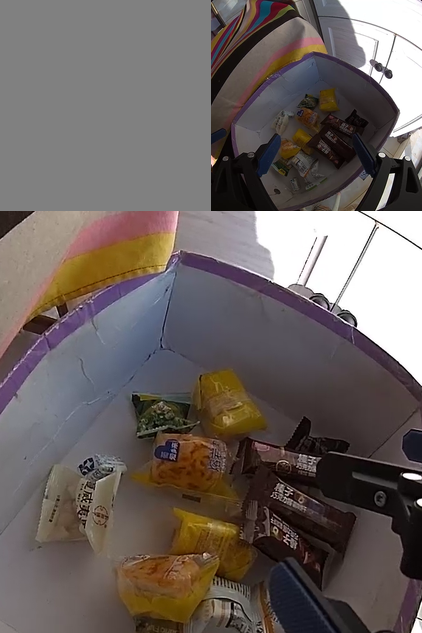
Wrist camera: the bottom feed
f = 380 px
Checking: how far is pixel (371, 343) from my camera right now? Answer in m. 0.285m
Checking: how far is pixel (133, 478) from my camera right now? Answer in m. 0.280m
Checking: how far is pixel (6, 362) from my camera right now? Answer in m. 0.187m
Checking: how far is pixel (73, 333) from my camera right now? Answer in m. 0.222m
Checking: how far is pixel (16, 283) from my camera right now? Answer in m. 0.135m
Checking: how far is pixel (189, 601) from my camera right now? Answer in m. 0.206m
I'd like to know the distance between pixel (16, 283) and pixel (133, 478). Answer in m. 0.180m
